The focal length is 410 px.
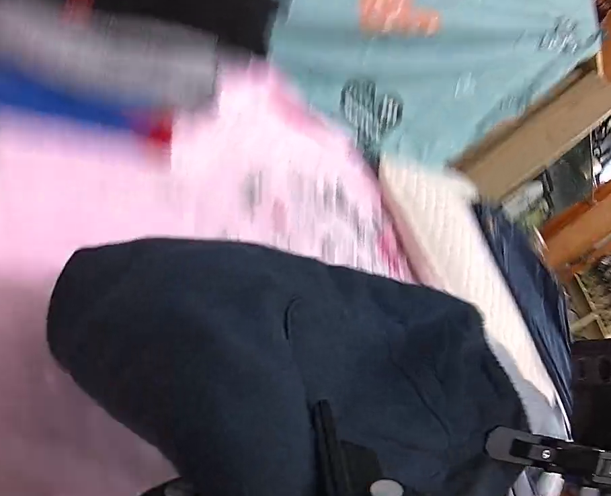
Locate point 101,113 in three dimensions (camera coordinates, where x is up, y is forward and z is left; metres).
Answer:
(0.115, 0.298, 0.163)

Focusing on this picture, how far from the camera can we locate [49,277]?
228 millimetres

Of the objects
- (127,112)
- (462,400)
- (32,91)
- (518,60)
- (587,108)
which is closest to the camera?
(462,400)

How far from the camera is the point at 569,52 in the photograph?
0.75 metres

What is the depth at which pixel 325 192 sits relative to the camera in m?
0.58

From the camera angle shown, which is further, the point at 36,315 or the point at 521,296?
the point at 521,296

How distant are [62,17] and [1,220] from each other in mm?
145

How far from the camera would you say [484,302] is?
2.180 feet

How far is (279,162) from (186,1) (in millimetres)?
272

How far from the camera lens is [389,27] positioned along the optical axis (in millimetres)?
571

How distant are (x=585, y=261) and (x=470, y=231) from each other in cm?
345.6

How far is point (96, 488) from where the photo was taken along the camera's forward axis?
0.583ft

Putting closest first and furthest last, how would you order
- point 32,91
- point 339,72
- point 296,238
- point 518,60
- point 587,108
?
point 32,91 < point 296,238 < point 339,72 < point 518,60 < point 587,108

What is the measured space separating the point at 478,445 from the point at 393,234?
553 millimetres

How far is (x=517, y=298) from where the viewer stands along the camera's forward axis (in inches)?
27.70

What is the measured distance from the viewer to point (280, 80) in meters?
0.54

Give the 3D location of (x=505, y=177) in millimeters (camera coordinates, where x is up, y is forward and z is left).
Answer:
(216, 1073, -566)

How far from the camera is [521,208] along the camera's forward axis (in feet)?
5.53

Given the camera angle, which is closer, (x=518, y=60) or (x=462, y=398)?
(x=462, y=398)

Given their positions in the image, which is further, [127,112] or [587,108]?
[587,108]

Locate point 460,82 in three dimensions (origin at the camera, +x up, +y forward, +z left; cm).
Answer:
(34.4, 75.5, -31.5)

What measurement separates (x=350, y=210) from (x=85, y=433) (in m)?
0.49

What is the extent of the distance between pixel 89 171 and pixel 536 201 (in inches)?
74.58
